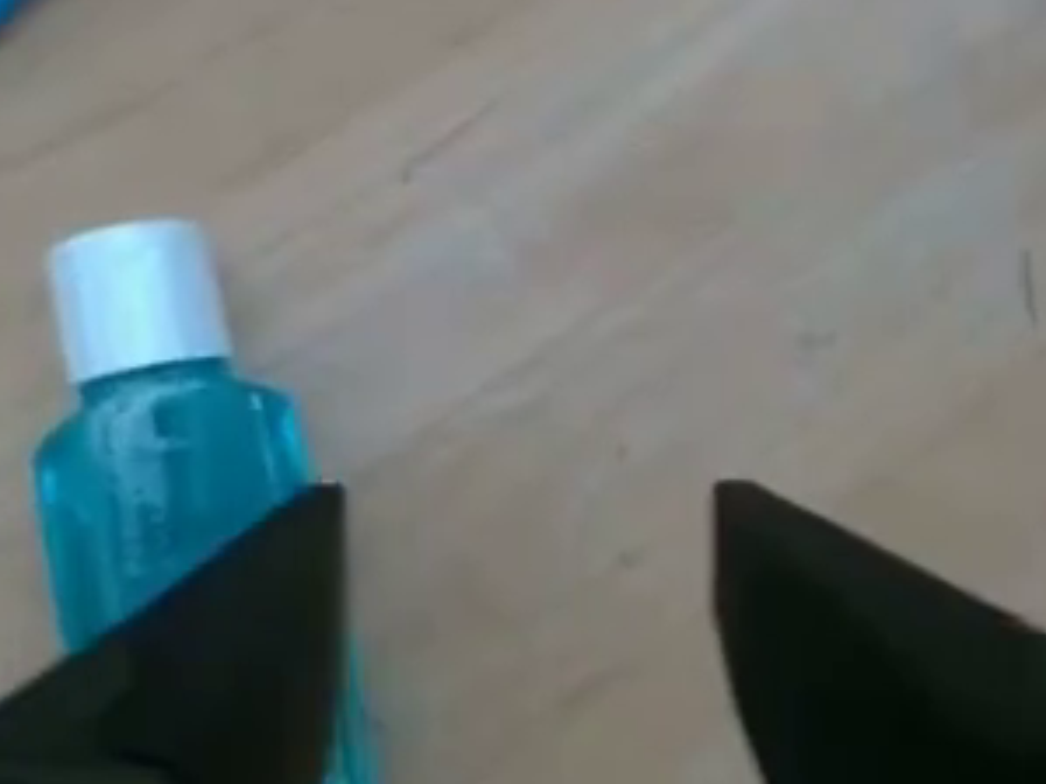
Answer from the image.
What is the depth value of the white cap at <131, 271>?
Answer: Estimated at 0.146 m.
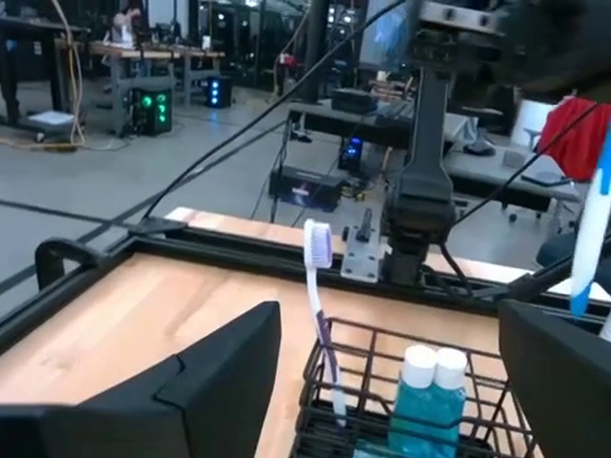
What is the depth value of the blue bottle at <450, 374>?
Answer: Estimated at 0.294 m.
